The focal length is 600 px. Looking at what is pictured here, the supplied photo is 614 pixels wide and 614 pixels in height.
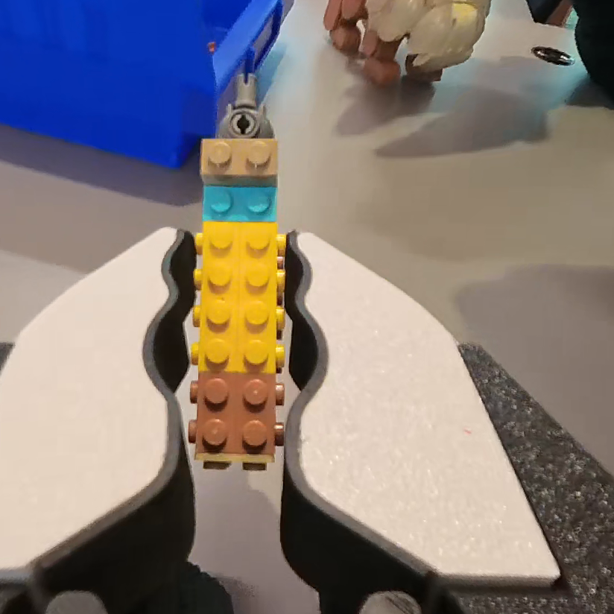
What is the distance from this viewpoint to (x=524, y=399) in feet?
0.291

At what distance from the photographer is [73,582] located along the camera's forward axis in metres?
0.062

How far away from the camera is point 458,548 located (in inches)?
2.66

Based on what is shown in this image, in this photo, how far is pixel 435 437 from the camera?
3.18 inches

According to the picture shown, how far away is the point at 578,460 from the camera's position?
8.0 centimetres

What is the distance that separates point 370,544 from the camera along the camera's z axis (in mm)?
67

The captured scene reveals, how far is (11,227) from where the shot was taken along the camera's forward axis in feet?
0.819

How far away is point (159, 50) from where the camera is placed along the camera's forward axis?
251 millimetres
